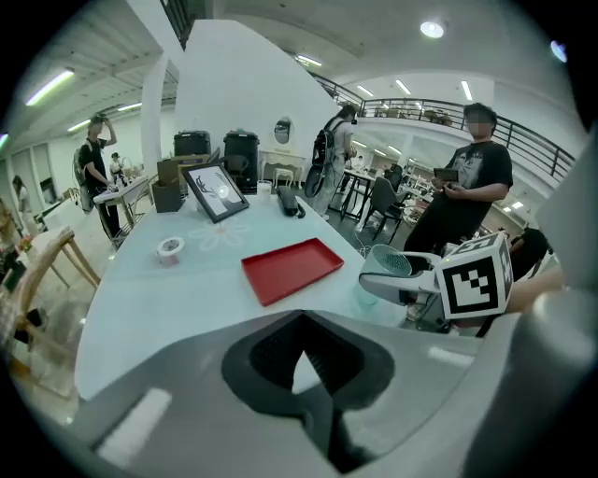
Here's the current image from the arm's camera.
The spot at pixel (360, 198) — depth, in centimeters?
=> 289.8
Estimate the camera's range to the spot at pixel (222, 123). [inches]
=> 75.9
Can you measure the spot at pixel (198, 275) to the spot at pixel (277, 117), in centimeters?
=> 330.4
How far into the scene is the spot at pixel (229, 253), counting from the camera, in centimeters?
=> 28.3
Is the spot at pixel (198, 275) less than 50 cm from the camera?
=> Yes
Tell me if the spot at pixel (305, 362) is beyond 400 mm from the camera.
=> No
